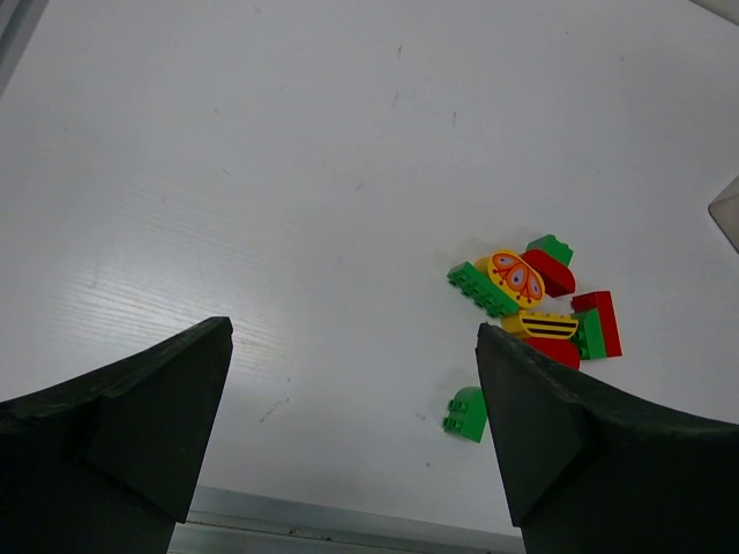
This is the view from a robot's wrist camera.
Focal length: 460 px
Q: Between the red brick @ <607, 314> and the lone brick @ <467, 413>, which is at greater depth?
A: the red brick
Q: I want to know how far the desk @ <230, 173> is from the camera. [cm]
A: ~38.3 centimetres
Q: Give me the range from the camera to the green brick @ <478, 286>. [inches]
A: ~15.7 inches
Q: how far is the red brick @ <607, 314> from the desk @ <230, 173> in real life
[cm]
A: ~36.9 centimetres
